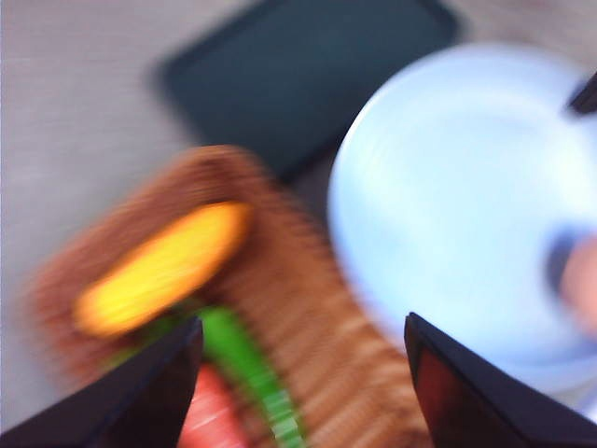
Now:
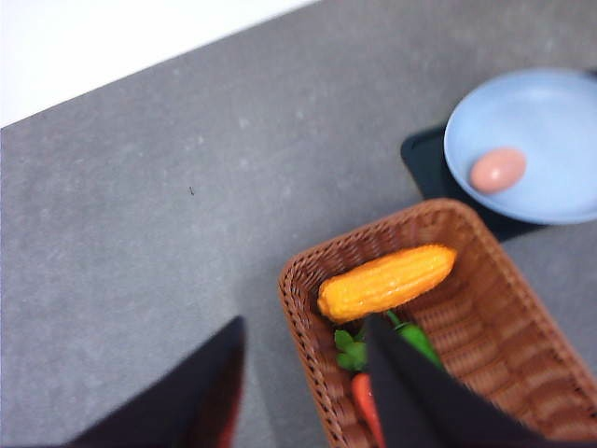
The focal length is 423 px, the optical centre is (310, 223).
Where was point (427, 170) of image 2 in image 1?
[202, 106]
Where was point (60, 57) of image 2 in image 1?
out of view
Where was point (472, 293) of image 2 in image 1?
[274, 248]
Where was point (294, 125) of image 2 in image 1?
[21, 78]
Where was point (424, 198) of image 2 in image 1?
[205, 143]
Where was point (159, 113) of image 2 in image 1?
out of view
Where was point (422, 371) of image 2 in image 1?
on the gripper
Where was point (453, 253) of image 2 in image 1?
[243, 209]
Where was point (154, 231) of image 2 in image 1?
out of view
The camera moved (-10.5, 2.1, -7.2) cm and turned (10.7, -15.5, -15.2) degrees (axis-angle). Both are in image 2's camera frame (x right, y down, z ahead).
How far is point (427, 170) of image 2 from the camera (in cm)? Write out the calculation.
Same point in image 1: (202, 106)
Lens distortion: small
With the camera's turn undone = (202, 106) rotated by (-10.7, 15.5, 15.2) degrees = (342, 181)
Disparity in x = 342 - 427 = -85 px
Pixels from centre = 342 - 310 = 32 px
Depth = (focal length * move right - pixels from centre * move ahead) / disparity = (423 * (-10.5) - 32 * (-7.2)) / (-85) = (-4441.5 - (-230.4)) / (-85) = -4211.1 / (-85) = 49.5 cm
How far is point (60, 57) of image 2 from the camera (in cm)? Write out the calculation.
Same point in image 1: out of view, so can't triangulate
Depth by eye ≈ 65.9 cm
